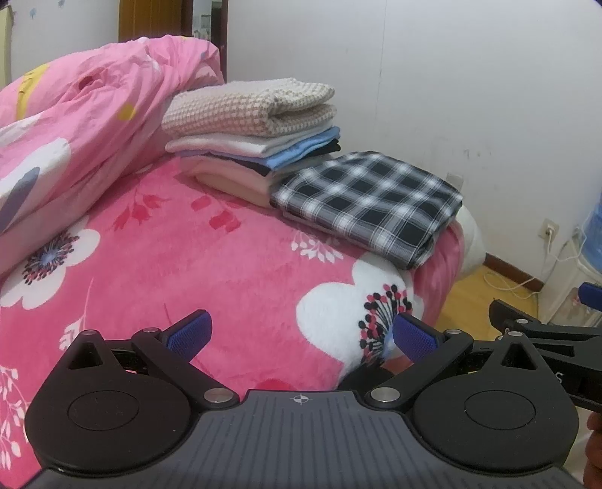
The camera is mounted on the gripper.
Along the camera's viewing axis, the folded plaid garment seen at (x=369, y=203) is sixteen inches out.
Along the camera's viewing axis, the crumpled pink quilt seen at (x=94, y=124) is sixteen inches out.
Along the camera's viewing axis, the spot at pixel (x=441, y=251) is eighteen inches out.
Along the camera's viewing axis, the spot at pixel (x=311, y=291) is fourteen inches out.
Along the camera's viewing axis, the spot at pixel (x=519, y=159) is thirty-five inches out.
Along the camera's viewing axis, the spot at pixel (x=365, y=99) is forty-eight inches out.
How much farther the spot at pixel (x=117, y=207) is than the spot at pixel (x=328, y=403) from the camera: eighteen inches.
